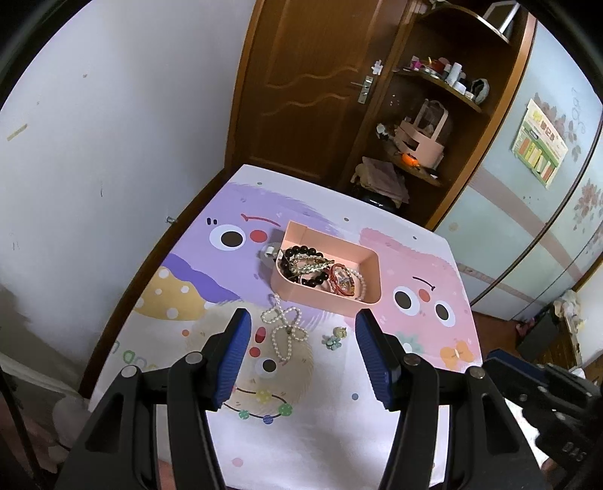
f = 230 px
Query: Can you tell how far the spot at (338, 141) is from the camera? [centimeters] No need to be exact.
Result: The spot at (338, 141) appears at a camera distance of 139 cm.
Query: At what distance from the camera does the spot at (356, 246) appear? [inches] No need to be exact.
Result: The spot at (356, 246) has a depth from the camera of 17 in.
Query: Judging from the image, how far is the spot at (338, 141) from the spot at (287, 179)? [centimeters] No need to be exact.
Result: Taking depth into account, the spot at (338, 141) and the spot at (287, 179) are 101 cm apart.
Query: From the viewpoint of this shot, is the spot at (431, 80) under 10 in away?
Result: No
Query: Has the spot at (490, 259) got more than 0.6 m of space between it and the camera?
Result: Yes
